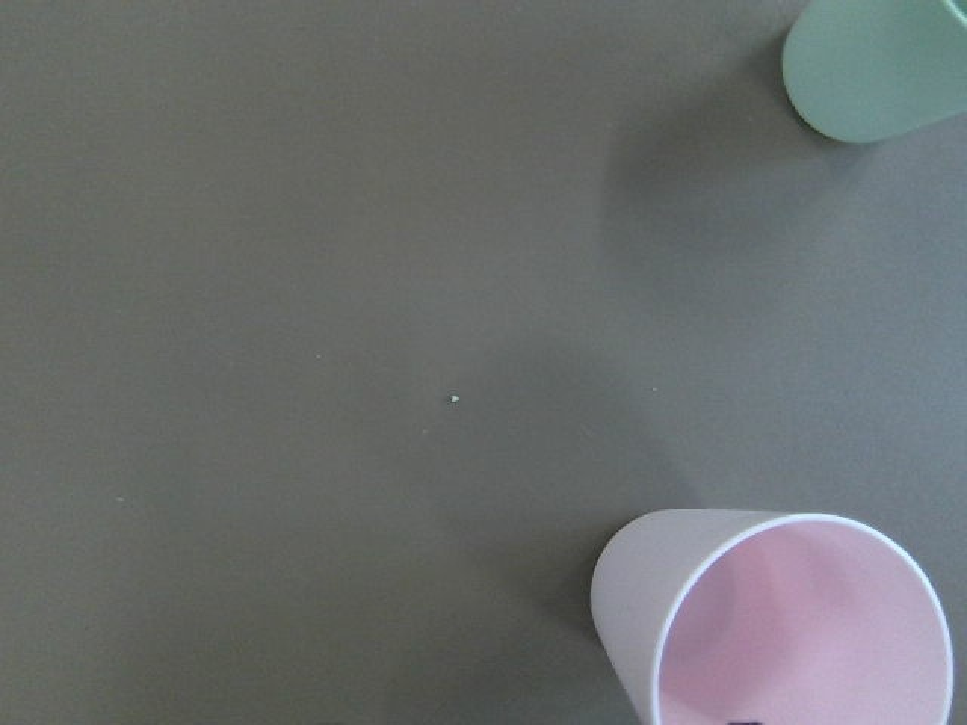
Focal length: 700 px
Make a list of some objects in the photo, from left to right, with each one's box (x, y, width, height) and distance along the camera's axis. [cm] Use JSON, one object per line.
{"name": "pink cup", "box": [591, 509, 362, 216], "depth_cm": 23.6}
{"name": "green cup", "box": [783, 0, 184, 143], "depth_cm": 22.1}

